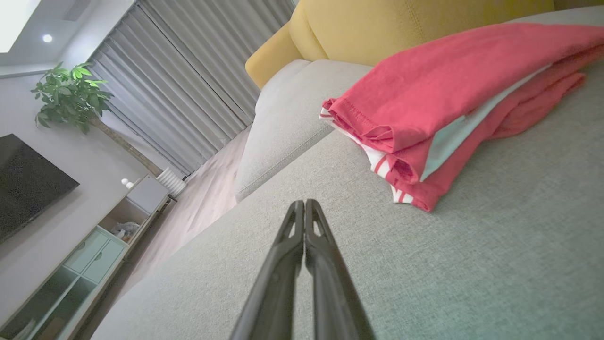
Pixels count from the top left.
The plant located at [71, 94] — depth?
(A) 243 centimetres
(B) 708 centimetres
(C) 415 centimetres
A
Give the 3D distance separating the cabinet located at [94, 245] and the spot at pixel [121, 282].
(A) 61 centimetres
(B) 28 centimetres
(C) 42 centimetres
C
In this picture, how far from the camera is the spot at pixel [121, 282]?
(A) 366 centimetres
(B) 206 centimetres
B
